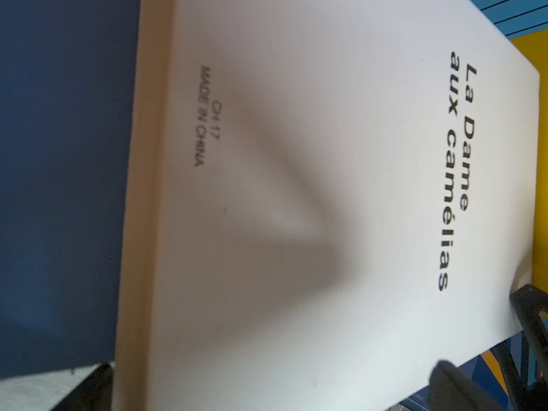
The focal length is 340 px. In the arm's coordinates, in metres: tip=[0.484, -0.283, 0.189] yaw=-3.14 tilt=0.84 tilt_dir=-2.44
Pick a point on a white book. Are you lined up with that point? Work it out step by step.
White book: pixel (334, 154)
Going straight down, the gripper lands at: (271, 384)
Error right in the image ≈ 0.022 m
Error up in the image ≈ 0.061 m
Image right, in the arm's axes = (cos(yaw), sin(yaw)) = (cos(-3.14), sin(-3.14)) = (-1.000, -0.002)
Image up, in the arm's axes = (-sin(yaw), cos(yaw)) = (0.002, -1.000)
Move = error right × image right + error up × image up = 0.022 × (-1.000, -0.002) + 0.061 × (0.002, -1.000) = (-0.022, -0.061) m
Goal = tip + move = (0.484, -0.283) + (-0.022, -0.061) = (0.462, -0.344) m
Length of the move = √((-0.022)² + (-0.061)²) = 0.065 m
Lined up (within 0.02 m)? 0.065 ≥ 0.02, so no
